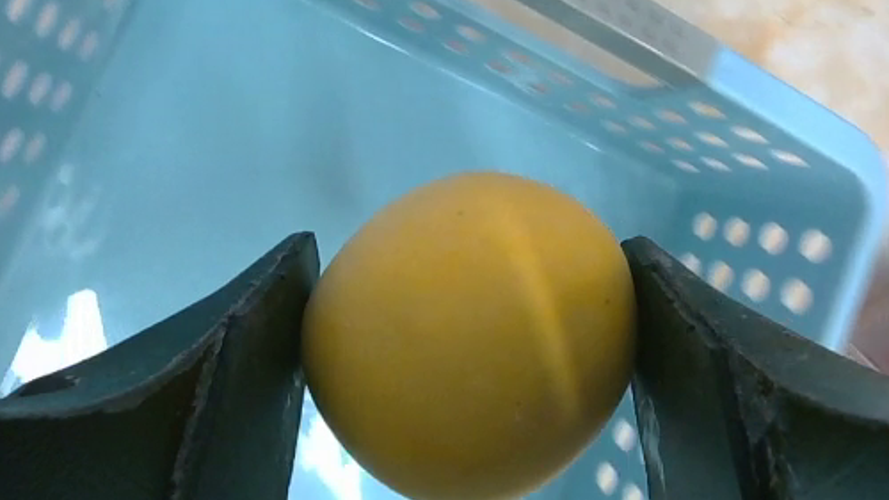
Q: Does the food at pixel x=472, y=317 measure wider than 3 centimeters across? True or false?
A: true
Q: distance from camera to the food at pixel x=472, y=317?
A: 10.8 centimeters
